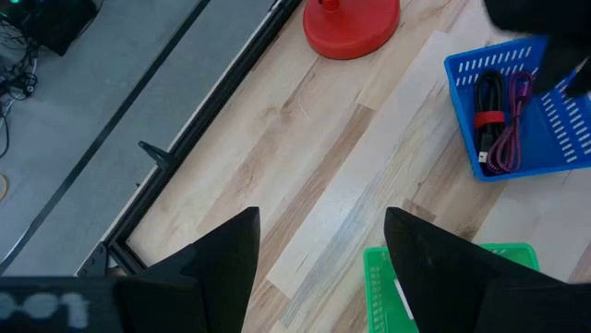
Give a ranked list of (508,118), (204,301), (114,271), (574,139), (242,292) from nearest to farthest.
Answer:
(204,301)
(242,292)
(574,139)
(508,118)
(114,271)

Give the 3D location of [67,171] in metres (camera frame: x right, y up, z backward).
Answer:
(-1.322, -0.013, -1.701)

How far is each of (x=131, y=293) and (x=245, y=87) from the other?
0.479 m

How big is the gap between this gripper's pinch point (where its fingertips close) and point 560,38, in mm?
180

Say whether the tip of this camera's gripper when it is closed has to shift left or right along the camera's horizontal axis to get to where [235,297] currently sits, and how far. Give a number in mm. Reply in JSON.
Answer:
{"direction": "left", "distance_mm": 26}

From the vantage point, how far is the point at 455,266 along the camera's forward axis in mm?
67

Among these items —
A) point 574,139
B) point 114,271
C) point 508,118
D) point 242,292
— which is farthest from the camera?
point 114,271

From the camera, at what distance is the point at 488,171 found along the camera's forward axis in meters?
0.339

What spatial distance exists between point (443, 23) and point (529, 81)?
0.460 feet

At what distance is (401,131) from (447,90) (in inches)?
3.21

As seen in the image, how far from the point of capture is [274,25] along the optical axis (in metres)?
0.493

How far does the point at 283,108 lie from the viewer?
45.5 cm

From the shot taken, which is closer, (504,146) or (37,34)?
(504,146)

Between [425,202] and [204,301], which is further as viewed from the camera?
[425,202]

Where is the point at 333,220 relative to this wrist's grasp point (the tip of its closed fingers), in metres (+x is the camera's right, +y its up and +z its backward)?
(0.036, -0.047, -0.276)

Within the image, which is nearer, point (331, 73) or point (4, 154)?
point (331, 73)

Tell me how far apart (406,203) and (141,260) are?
38.9 centimetres

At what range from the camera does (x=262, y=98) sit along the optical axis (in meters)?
0.471

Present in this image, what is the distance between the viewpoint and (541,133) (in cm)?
34.2

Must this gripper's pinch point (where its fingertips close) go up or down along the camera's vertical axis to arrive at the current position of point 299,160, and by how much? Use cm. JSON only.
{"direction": "up", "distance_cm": 3.2}

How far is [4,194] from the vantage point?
5.871ft

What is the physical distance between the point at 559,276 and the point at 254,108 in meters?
0.427

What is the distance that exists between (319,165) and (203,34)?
1.627 m

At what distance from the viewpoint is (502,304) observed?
0.177ft

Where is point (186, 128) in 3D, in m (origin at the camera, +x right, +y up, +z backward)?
(-0.179, 0.066, -0.479)

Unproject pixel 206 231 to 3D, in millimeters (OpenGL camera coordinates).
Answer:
(-132, -90, -432)

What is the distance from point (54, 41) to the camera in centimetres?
197.1
